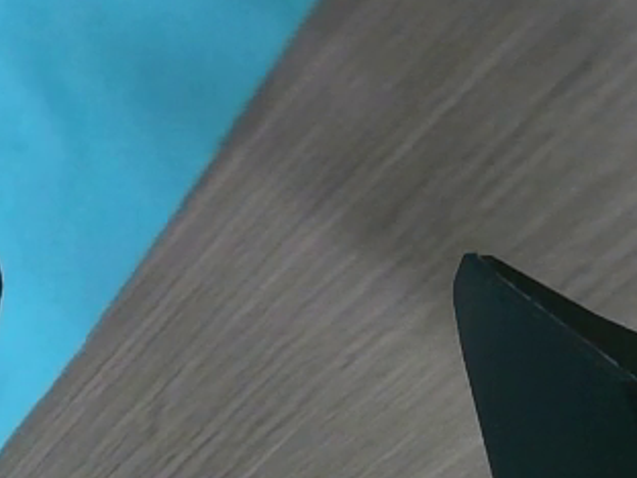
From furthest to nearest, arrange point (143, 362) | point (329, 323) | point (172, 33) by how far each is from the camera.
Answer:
1. point (143, 362)
2. point (329, 323)
3. point (172, 33)

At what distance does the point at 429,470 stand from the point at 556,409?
132mm

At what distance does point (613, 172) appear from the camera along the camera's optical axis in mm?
186

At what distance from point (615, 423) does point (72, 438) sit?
0.692 ft

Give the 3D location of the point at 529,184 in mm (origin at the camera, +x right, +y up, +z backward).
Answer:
(49, 13, -192)

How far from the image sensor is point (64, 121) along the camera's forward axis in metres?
0.212

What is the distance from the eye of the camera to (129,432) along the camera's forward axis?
0.256 metres

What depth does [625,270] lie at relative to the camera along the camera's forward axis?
0.641ft

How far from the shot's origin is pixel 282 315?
22.4 cm

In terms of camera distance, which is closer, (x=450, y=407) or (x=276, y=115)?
(x=276, y=115)

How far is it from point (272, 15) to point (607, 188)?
8.6 centimetres

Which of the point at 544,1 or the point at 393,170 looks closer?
the point at 544,1

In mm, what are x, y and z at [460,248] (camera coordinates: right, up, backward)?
(34, -2, -202)

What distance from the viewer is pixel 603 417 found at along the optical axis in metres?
0.096

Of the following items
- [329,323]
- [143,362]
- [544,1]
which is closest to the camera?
[544,1]

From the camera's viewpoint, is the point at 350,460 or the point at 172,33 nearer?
the point at 172,33

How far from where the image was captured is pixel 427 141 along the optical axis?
7.58 inches

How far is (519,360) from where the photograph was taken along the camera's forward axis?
122 millimetres

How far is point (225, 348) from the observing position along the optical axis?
233 mm

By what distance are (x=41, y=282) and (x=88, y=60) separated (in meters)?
0.074

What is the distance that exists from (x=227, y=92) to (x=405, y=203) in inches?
2.04

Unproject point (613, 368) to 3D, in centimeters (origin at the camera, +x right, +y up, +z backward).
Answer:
(3.3, -1.4, -9.5)

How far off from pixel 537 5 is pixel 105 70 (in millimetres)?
107
